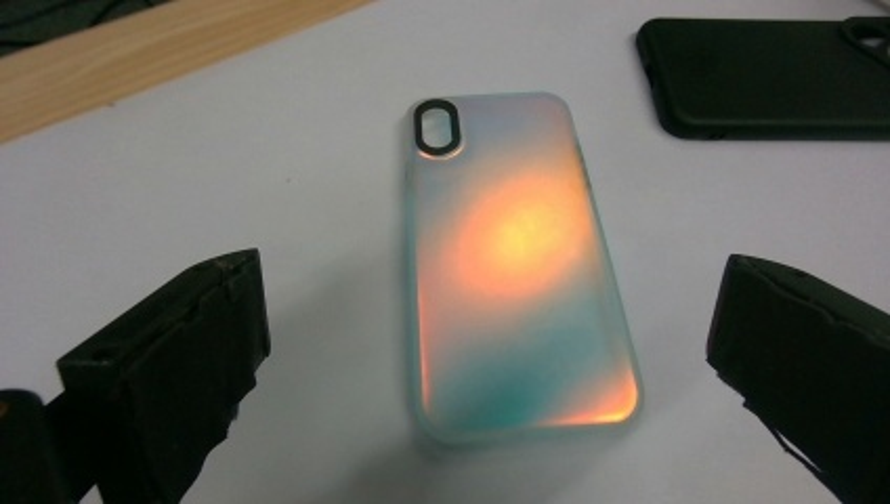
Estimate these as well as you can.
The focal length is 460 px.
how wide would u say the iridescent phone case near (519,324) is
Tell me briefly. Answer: Roughly 78 mm.
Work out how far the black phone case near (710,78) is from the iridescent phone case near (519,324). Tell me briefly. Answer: Approximately 154 mm.
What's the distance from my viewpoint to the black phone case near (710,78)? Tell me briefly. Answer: Somewhere near 214 mm.
